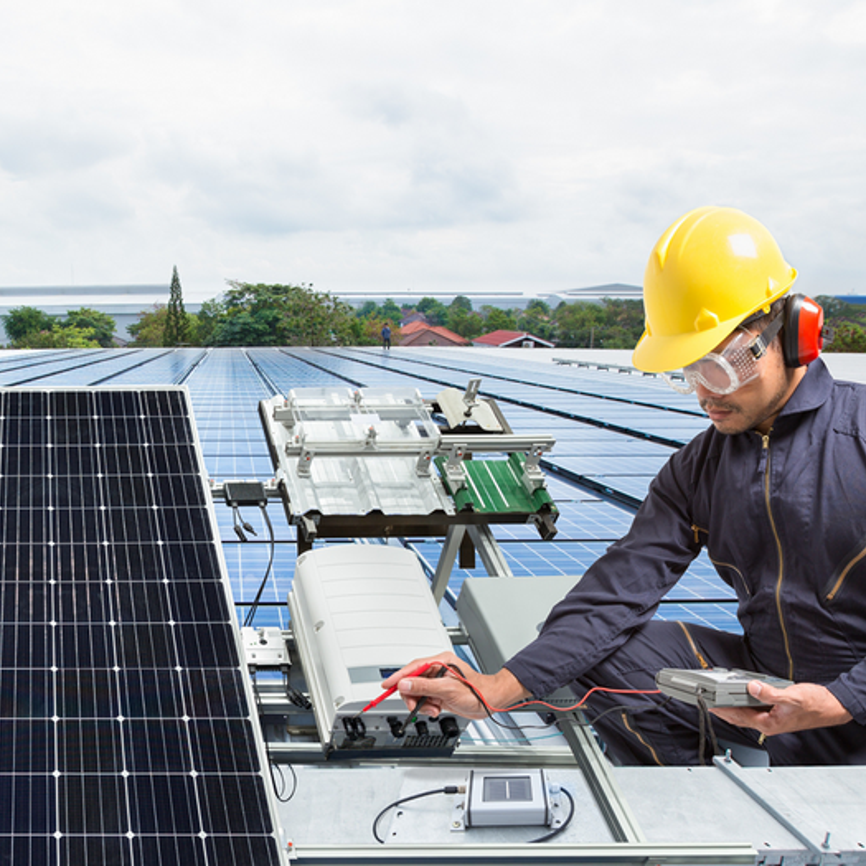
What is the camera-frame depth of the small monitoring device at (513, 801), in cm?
195.5
